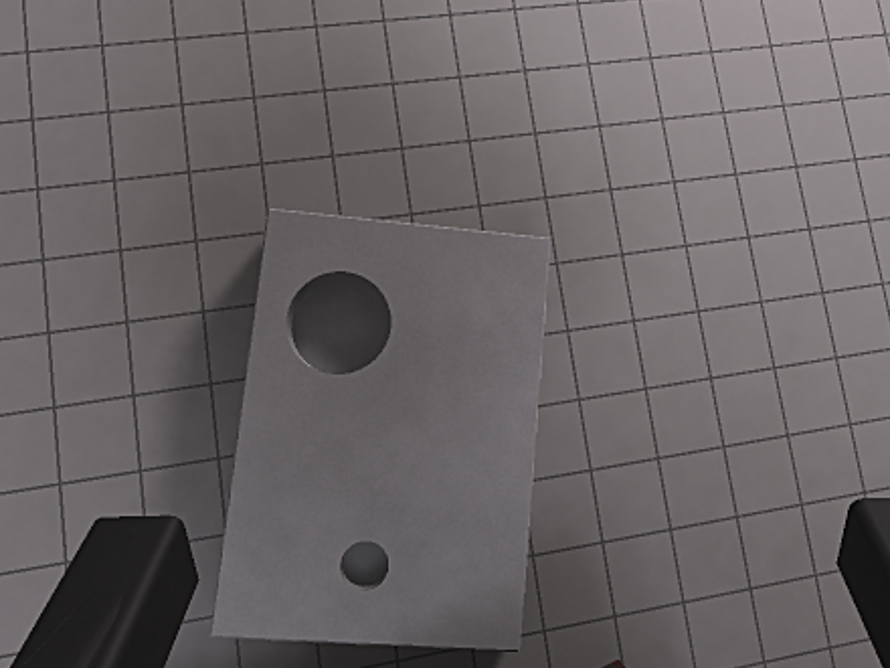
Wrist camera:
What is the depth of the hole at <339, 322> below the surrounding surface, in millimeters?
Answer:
10 millimetres
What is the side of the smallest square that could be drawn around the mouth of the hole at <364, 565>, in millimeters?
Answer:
12 millimetres
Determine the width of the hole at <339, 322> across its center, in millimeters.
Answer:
26 millimetres
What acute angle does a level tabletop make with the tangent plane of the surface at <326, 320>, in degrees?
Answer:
0°
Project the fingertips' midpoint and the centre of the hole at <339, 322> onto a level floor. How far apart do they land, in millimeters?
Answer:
49 millimetres
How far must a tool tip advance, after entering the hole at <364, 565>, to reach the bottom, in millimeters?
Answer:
6 millimetres
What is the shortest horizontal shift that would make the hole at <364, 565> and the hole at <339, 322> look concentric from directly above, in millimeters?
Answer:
59 millimetres
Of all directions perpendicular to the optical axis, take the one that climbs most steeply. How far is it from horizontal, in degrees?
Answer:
6°
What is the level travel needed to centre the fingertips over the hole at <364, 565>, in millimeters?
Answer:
32 millimetres
